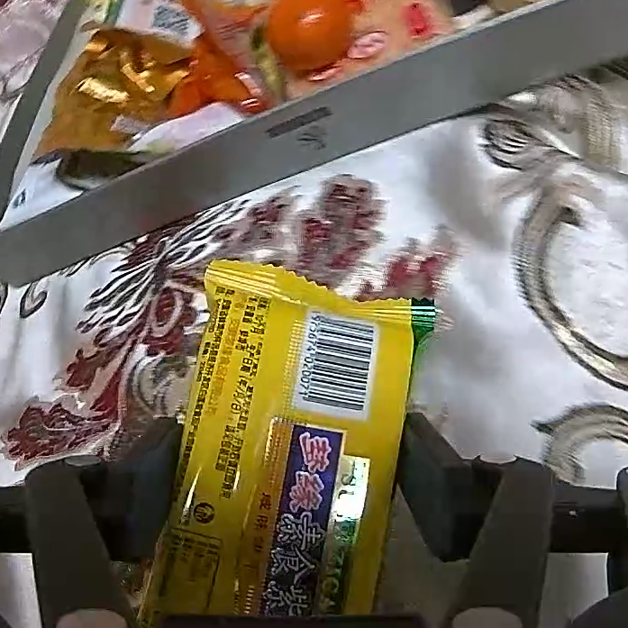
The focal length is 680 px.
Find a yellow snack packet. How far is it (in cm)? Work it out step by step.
Pixel: (300, 378)
Edge pixels: (183, 442), (393, 482)
Size in pixels = sqrt((393 - 183)^2 + (482 - 442)^2) = 214 px
Physical size: about 4.2 cm
Depth = focal length * physical size / size in pixels = 680 * 4.2 / 214 = 13.3 cm
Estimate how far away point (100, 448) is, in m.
0.203
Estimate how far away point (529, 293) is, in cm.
18.1
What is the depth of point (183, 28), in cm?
34.5
